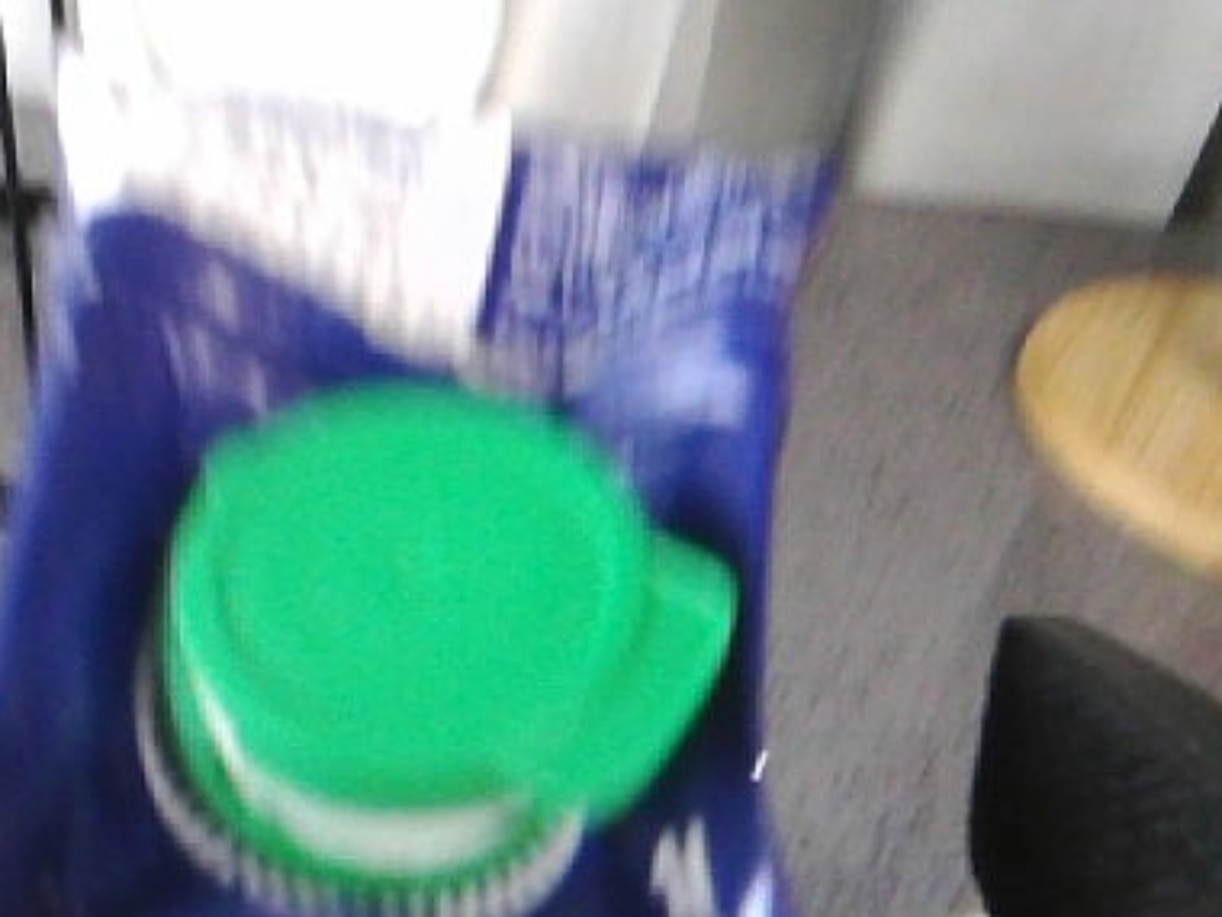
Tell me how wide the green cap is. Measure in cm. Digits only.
3.4
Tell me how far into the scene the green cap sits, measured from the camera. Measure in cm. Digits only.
9.8
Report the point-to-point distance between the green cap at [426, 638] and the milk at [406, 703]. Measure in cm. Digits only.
0.4
